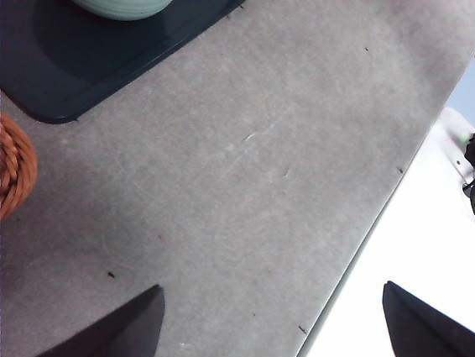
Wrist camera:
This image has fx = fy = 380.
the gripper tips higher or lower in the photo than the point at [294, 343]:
higher
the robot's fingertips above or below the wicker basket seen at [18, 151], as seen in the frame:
below
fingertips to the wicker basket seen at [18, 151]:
18 centimeters
